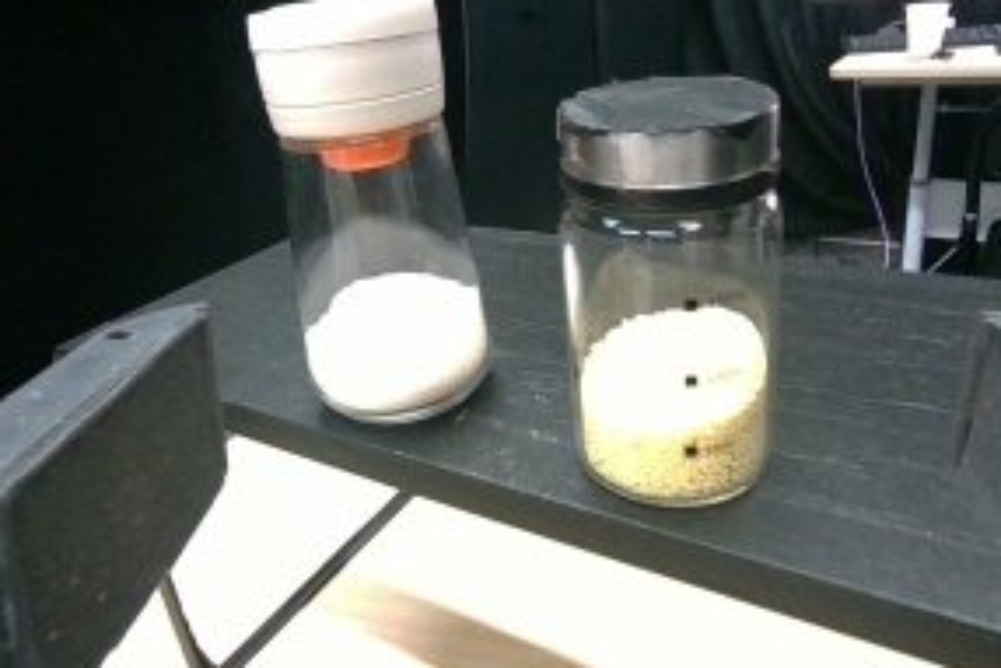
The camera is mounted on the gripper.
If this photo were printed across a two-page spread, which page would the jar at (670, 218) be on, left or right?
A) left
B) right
B
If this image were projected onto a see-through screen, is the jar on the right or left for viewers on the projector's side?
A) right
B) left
A
